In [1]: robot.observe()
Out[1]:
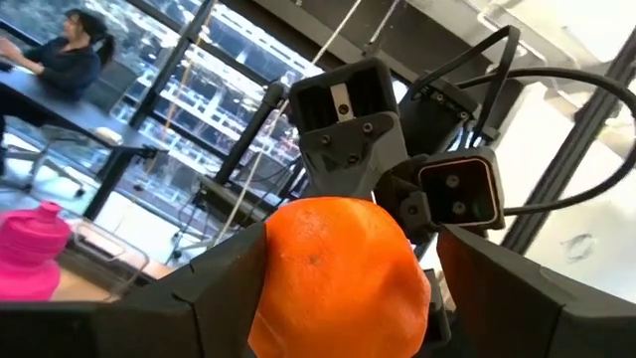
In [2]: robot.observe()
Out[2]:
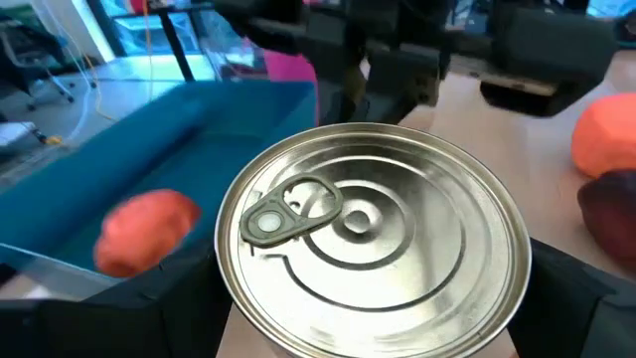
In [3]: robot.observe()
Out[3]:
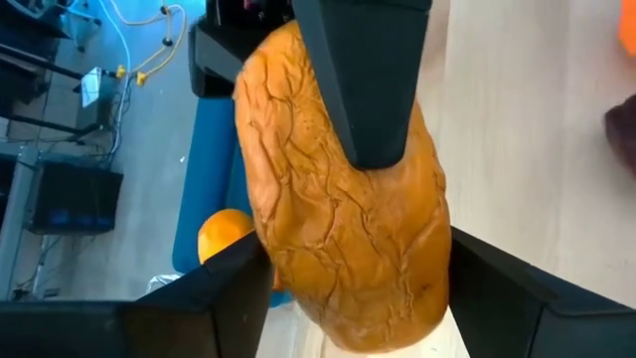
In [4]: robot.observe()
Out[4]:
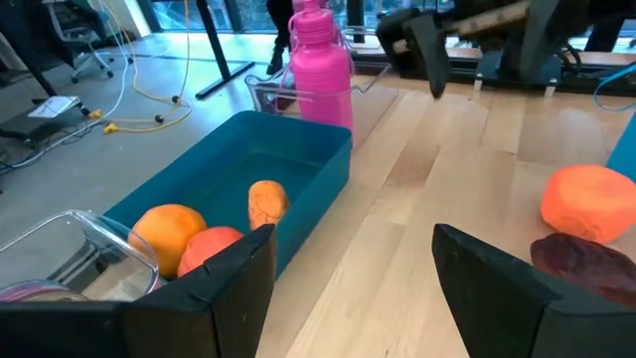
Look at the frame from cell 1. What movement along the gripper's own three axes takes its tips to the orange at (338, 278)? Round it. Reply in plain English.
Looks like 1 cm to the left, 0 cm down and 2 cm back.
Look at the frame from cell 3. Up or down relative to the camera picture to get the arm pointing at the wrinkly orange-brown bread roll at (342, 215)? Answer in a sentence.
It has to go up to point at the wrinkly orange-brown bread roll at (342, 215).
